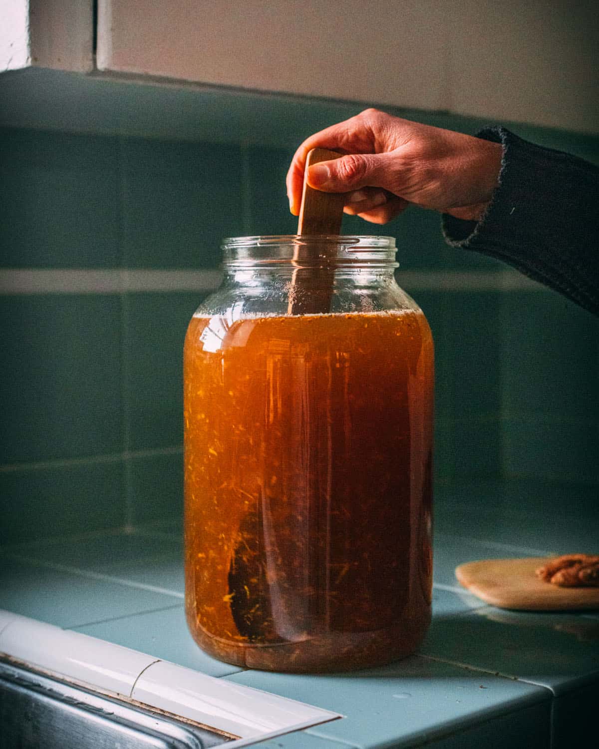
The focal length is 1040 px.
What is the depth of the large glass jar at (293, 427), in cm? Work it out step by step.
Opposite edges: (307, 238), (307, 671)
Real span ≈ 31.5 cm
Span in the image = 671 - 238 = 433 px
Distance from the camera = focal length × real span / span in the image = 1040 × 31.5 / 433 = 75.7 cm
